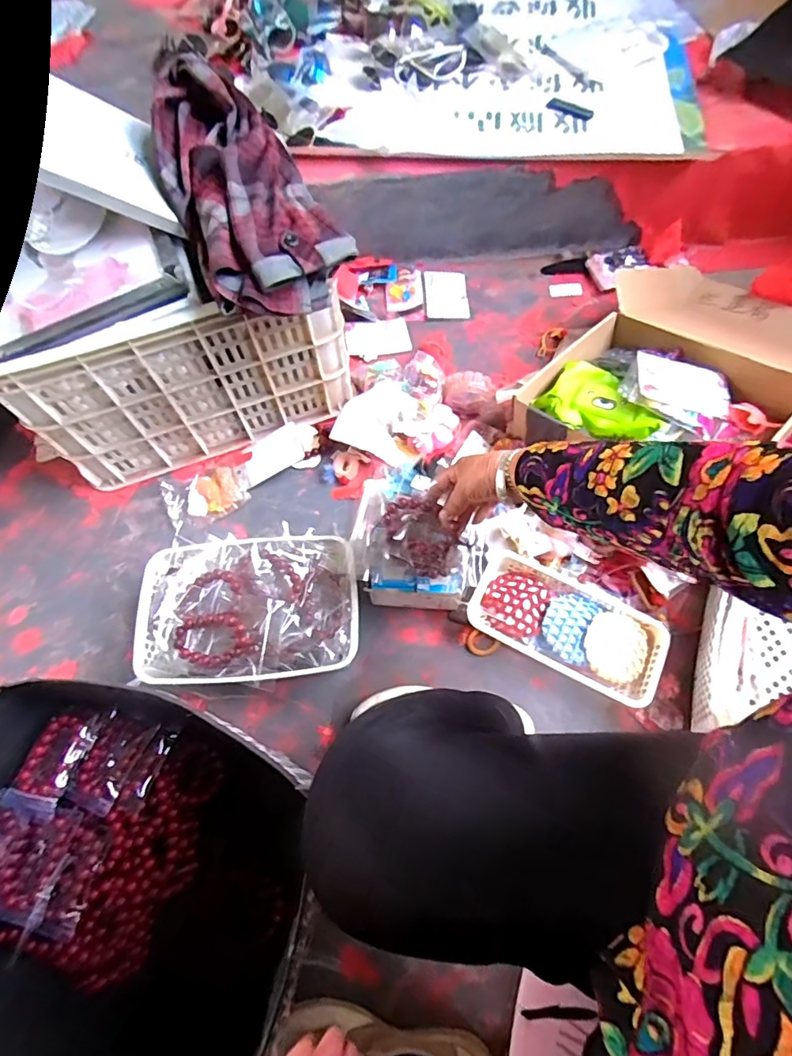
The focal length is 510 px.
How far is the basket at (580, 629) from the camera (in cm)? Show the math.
Edge pixels: (478, 582), (661, 674)
True size ≈ 30.0 cm
Size in the image = sqrt((661 - 478)^2 + (674 - 582)^2) = 205 px
Distance from the camera = focal length * true size / size in the image = 510 * 30.0 / 205 = 74.6 cm
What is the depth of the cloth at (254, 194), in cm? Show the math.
Edge pixels: (152, 67), (326, 304)
True size ≈ 38.1 cm
Size in the image = sqrt((326 - 152)^2 + (304 - 67)^2) = 294 px
Distance from the camera = focal length * true size / size in the image = 510 * 38.1 / 294 = 66.1 cm
